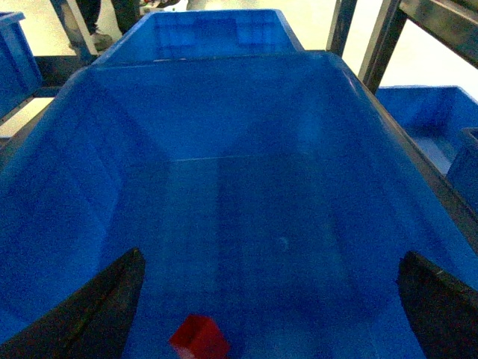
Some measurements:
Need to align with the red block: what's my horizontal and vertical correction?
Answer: 4.6 centimetres to the left, then 15.6 centimetres down
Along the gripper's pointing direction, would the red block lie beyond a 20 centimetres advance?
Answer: no
